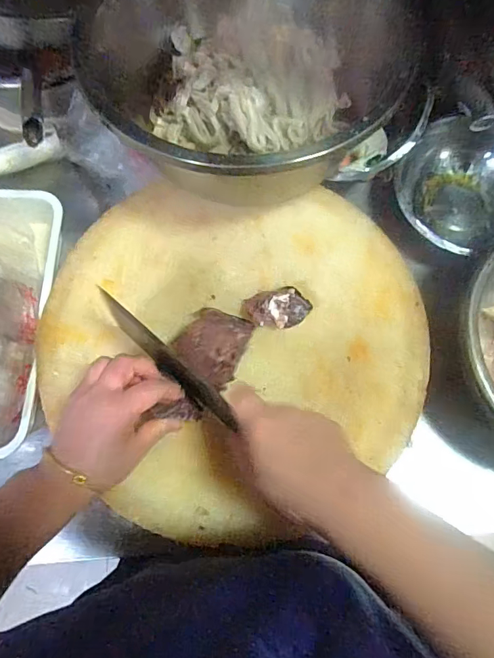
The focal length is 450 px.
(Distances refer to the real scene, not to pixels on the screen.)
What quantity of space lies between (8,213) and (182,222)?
193mm

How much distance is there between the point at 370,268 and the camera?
19.61 inches

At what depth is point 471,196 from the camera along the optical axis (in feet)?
1.943

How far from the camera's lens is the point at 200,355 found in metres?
0.459

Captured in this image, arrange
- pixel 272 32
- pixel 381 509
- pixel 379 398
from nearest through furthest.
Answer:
pixel 381 509 → pixel 379 398 → pixel 272 32

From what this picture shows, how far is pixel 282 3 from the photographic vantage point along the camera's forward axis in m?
0.527

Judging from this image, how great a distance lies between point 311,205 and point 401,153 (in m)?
0.120

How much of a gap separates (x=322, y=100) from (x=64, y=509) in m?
0.503

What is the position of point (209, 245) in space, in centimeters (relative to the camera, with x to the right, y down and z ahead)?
(-4.3, -9.7, 51.9)

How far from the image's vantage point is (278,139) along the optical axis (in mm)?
493

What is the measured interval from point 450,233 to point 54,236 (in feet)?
1.667

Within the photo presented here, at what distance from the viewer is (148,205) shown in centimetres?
52.6

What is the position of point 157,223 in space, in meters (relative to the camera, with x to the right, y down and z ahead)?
(-0.104, -0.123, 0.523)

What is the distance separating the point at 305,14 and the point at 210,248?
0.995 ft

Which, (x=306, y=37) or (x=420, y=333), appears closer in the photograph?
(x=420, y=333)

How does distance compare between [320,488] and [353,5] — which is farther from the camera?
[353,5]

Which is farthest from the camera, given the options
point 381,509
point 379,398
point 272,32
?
point 272,32

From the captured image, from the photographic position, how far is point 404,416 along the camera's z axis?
45.5 cm

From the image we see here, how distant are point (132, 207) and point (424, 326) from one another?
354mm

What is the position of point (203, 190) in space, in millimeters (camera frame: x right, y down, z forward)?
(-50, -162, 525)

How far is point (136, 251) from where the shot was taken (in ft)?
1.687

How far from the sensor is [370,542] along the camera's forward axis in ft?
0.924

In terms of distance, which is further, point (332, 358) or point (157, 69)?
point (157, 69)
